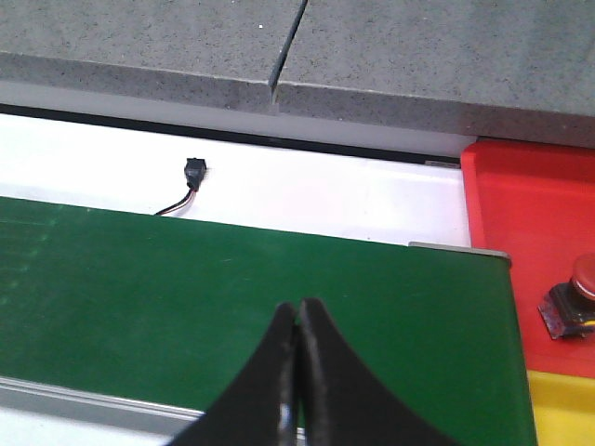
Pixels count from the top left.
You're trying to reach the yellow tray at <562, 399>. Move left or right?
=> Right
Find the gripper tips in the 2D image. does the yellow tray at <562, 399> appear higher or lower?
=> Lower
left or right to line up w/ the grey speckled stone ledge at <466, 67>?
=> Right
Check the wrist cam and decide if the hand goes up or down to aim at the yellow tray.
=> Down
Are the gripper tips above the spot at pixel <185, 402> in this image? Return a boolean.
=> True
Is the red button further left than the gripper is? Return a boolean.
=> False
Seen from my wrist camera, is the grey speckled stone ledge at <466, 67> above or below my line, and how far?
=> Up 1.7 inches
